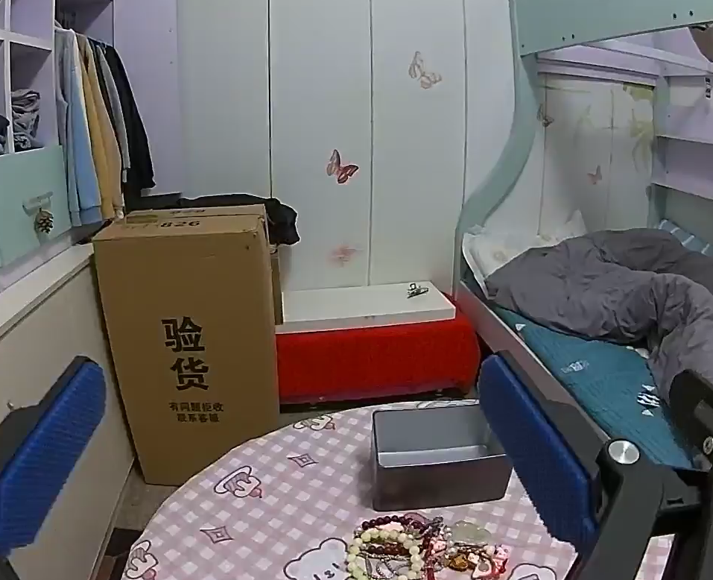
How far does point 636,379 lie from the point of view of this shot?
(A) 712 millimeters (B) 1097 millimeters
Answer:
(B)
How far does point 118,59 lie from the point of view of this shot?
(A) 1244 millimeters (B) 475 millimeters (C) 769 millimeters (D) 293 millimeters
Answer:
(A)
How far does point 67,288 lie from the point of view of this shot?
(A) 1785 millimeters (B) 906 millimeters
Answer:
(B)
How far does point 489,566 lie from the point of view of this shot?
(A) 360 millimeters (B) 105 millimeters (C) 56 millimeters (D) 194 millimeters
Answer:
(A)
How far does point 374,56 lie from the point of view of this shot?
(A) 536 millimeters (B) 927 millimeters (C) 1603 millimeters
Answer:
(C)
